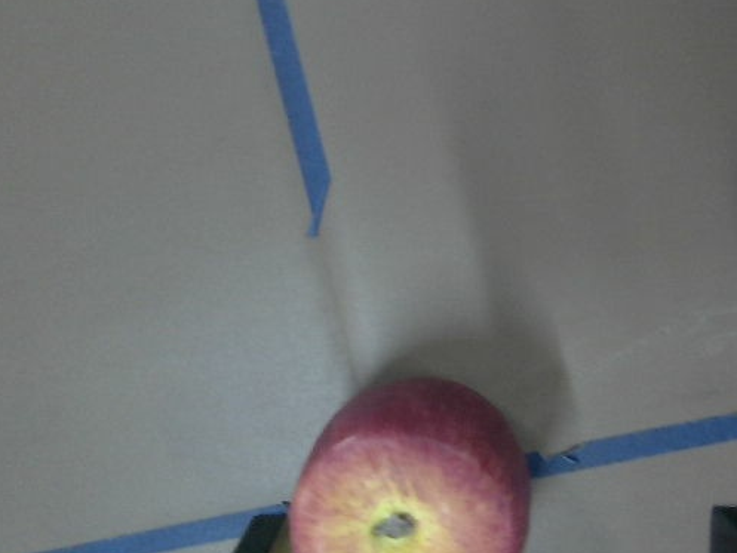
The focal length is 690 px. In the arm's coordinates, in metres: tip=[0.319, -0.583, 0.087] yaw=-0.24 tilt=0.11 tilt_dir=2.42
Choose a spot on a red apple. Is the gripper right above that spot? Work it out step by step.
Red apple: pixel (408, 503)
Spot straight below the gripper: (499, 474)
Gap right in the picture: about -0.026 m
Gap up in the picture: about -0.007 m
Picture right, in the arm's axes = (cos(yaw), sin(yaw)) = (cos(-0.24), sin(-0.24)) = (0.971, -0.238)
Picture up, in the arm's axes = (-sin(yaw), cos(yaw)) = (0.238, 0.971)
Move = gap right * picture right + gap up * picture up = -0.026 * (0.971, -0.238) + (-0.007) * (0.238, 0.971) = (-0.027, -0.001) m
New position = tip + move = (0.319, -0.583) + (-0.027, -0.001) = (0.292, -0.584) m
Length of the move = sqrt((-0.027)^2 + (-0.001)^2) = 0.027 m
Lined up (within 0.02 m)? 0.027 >= 0.02, so no
